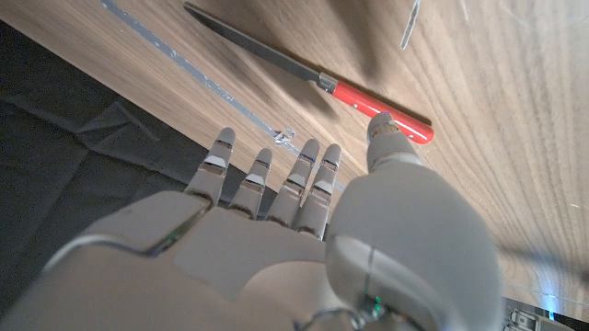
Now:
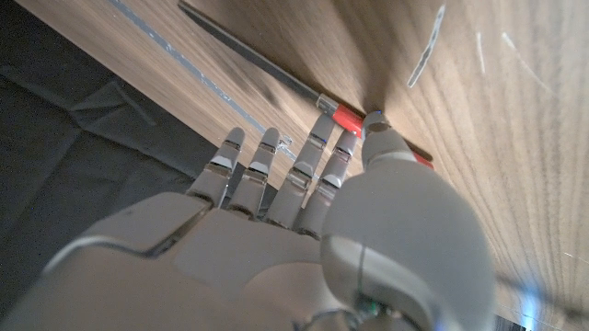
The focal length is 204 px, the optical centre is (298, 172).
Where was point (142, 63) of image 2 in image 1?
[146, 77]
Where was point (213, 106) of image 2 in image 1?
[216, 110]
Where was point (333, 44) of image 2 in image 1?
[329, 19]
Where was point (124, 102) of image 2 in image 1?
[128, 121]
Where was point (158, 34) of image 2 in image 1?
[164, 42]
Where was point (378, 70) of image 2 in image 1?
[372, 37]
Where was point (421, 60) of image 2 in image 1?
[410, 19]
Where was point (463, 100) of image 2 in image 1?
[452, 53]
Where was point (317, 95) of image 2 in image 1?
[318, 74]
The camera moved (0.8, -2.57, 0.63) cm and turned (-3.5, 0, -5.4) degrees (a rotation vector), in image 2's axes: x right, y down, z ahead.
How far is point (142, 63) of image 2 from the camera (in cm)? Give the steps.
In image 1: (146, 77)
Lens distortion: small, but non-square pixels can throw off triangulation
Depth by eye: about 26.6 cm
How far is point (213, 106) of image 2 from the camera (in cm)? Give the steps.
In image 1: (216, 110)
Lens distortion: small
Corrected for the turn = (216, 110) rotated by (3.5, 0, 5.4) degrees = (221, 88)
Parallax in y = 88 - 106 = -18 px
Pixels from centre = 88 - 172 = -84 px
Depth = (focal length * move down - pixels from centre * move ahead) / parallax = (204 * (-2.57) - (-84) * 0.63) / (-18) = (-524.28 - (-52.92)) / (-18) = -471.36 / (-18) = 26.2 cm
